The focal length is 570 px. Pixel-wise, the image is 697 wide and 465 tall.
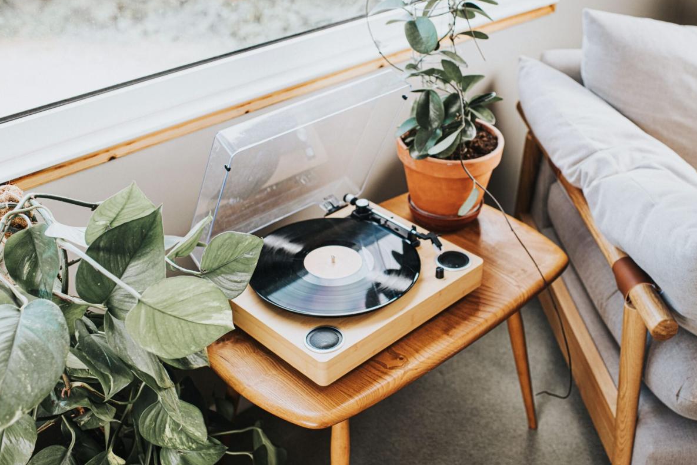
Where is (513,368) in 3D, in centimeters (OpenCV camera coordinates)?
(47, 39, 163)

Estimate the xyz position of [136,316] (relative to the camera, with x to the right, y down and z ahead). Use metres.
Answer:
(-0.21, 0.09, 0.58)

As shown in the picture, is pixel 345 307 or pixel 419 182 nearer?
pixel 345 307

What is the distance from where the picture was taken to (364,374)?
894 mm

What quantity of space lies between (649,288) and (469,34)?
58 centimetres

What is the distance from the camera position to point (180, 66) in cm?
120

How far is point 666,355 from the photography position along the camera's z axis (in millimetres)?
1057

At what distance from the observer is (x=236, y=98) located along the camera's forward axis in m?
1.18

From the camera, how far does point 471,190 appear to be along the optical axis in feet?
3.77

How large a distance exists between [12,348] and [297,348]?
42 cm

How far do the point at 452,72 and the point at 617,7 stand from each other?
105 centimetres

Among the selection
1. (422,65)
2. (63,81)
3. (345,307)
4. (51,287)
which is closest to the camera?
(51,287)

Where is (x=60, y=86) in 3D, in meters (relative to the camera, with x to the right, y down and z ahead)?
(-0.55, -0.28, 1.09)

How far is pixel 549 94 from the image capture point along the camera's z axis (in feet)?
4.24

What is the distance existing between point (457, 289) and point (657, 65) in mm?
728

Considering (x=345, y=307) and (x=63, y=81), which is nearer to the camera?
(x=345, y=307)

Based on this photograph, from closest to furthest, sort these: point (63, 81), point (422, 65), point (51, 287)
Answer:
point (51, 287) → point (63, 81) → point (422, 65)

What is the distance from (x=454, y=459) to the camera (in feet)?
4.60

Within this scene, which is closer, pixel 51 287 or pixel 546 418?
pixel 51 287

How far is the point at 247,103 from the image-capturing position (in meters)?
1.20

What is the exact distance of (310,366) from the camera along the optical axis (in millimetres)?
855

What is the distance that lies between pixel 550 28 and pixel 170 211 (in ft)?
4.01

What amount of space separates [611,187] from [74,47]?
1049 millimetres
